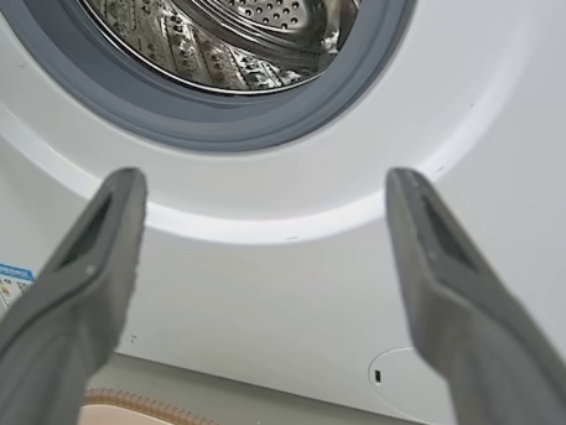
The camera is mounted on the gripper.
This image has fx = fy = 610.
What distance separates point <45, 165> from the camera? 55.0 cm.
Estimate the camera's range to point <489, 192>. 42.2 cm.
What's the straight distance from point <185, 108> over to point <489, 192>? 24.8 cm.
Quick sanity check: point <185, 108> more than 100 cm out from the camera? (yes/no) No.
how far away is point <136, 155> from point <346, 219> 19.1 cm.
